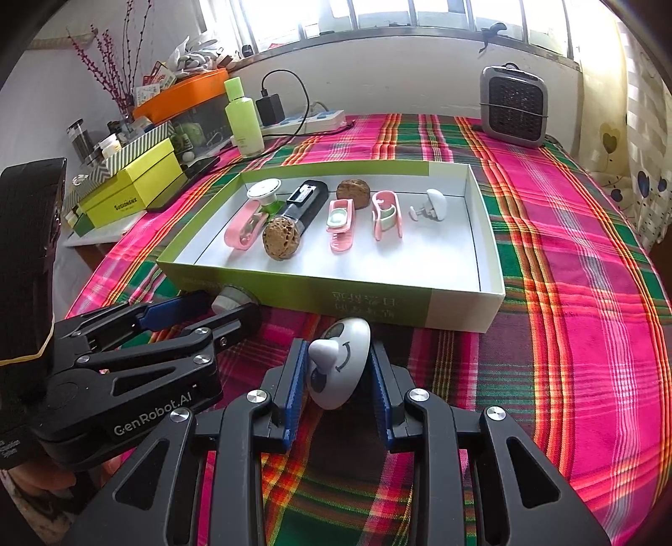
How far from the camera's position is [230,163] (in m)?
0.412

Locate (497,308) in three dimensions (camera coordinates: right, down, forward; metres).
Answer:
(0.081, 0.013, 0.110)

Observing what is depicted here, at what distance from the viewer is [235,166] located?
1.291 feet

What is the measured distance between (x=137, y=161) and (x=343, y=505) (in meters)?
0.569

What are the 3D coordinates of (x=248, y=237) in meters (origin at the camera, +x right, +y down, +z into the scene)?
(-0.075, -0.039, 0.215)

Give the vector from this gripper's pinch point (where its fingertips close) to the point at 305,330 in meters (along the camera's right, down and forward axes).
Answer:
(-0.018, -0.007, 0.026)

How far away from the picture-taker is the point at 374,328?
0.486 feet

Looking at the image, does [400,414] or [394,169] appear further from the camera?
[394,169]

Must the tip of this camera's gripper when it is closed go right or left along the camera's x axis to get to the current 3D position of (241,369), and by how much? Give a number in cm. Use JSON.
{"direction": "left", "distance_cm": 5.7}

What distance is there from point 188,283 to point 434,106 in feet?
2.066

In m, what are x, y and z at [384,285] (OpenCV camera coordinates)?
(0.024, 0.001, 0.120)

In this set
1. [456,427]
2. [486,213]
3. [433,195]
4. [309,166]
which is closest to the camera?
[456,427]

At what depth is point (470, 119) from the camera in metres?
0.401

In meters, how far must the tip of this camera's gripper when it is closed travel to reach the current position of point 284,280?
0.048

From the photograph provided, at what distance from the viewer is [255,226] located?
0.220m

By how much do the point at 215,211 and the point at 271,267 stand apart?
0.102 meters

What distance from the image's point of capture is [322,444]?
109mm

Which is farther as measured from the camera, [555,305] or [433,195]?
[433,195]

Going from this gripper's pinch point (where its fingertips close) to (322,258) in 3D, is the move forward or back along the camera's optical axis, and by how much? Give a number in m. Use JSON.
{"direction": "forward", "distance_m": 0.064}

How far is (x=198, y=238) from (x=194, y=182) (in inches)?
9.46

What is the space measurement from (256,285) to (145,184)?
0.438 metres

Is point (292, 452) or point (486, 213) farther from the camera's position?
point (486, 213)

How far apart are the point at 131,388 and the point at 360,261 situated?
158 mm

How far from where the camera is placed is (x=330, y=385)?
10.5cm

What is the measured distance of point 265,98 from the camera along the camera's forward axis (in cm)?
42.4

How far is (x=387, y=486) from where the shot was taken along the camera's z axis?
0.090 metres

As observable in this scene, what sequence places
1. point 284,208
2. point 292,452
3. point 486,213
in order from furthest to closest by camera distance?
point 284,208, point 486,213, point 292,452
